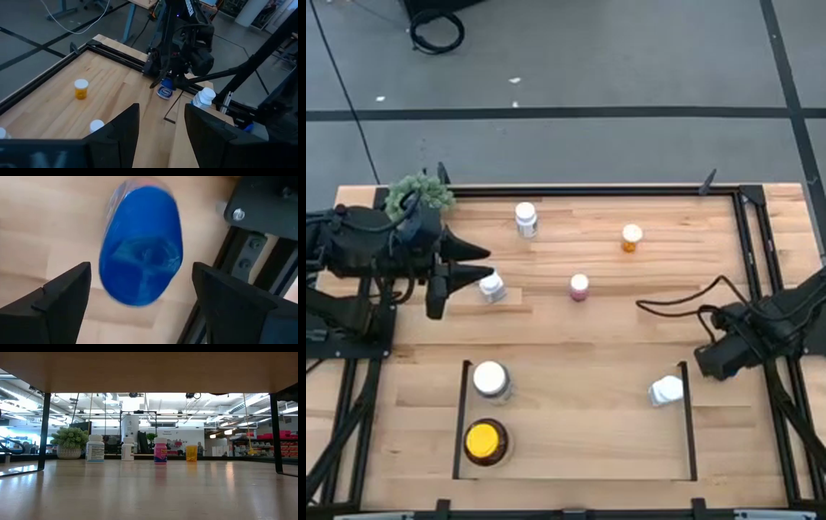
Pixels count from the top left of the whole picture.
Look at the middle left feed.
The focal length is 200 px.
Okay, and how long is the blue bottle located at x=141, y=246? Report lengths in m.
Approximately 0.063 meters.
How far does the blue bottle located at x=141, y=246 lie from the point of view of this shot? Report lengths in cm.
Approximately 8.9 centimeters.
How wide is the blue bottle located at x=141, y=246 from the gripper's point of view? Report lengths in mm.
Approximately 38 millimeters.
